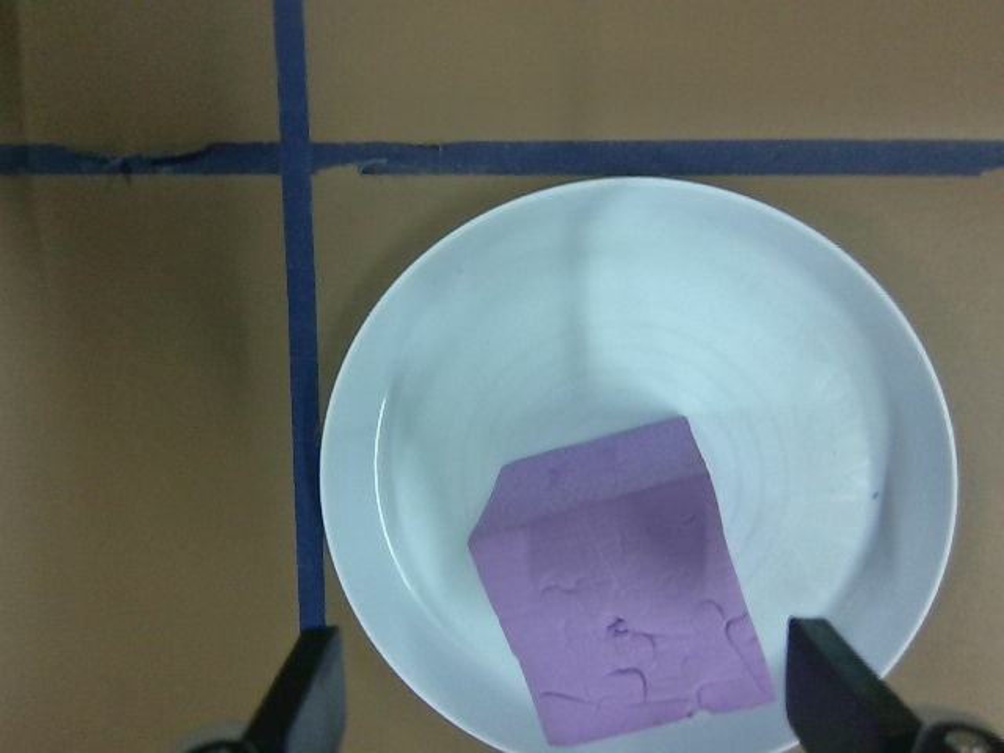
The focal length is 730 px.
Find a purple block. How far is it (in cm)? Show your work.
Pixel: (598, 542)
Opposite edges: (502, 623), (728, 555)
Size in the image = √((728 − 502)² + (623 − 555)²) = 236 px
True size ≈ 5.5 cm
Distance from the camera = focal length × true size / size in the image = 730 × 5.5 / 236 = 17.0 cm
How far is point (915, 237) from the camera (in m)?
0.21
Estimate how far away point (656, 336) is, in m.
0.22
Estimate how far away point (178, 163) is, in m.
0.23
